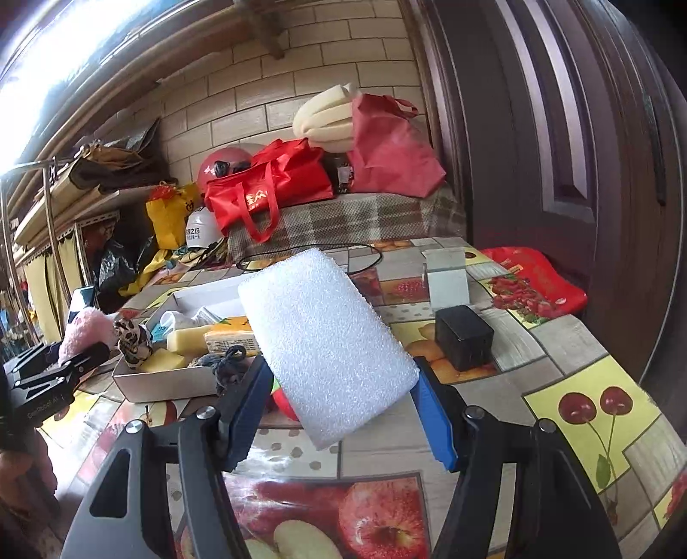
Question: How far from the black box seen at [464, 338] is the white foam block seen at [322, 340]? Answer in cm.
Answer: Approx. 16.3 centimetres.

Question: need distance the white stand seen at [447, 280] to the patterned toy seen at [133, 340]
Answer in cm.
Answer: Approx. 40.0 centimetres.

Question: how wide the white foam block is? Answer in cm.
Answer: Approx. 5.1 centimetres.

